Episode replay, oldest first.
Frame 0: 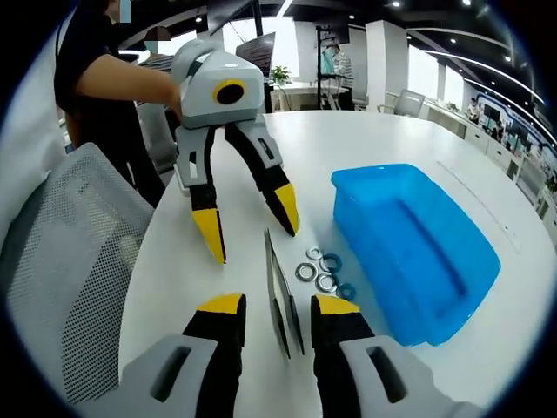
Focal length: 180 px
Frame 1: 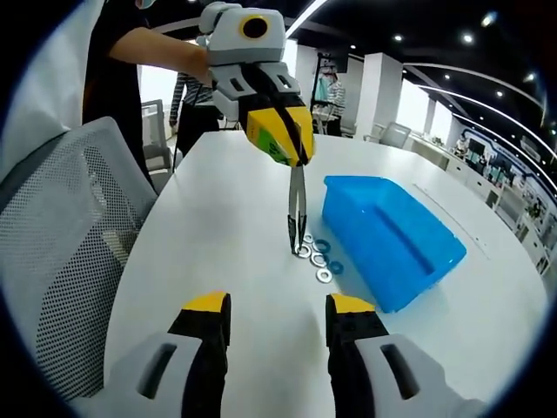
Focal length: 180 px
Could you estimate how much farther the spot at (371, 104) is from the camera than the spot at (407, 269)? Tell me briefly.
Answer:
The spot at (371, 104) sits 303.1 cm further back.
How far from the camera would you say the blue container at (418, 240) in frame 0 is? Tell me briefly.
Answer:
Around 15.8 cm.
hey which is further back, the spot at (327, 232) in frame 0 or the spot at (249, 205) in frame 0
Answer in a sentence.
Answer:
The spot at (249, 205) in frame 0 is the more distant one.
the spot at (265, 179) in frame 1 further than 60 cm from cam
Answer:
no
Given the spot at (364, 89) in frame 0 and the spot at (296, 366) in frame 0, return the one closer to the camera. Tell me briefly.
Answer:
The nearer one is the spot at (296, 366) in frame 0.
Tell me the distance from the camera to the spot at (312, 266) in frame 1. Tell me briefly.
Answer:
Depth: 16.9 cm.
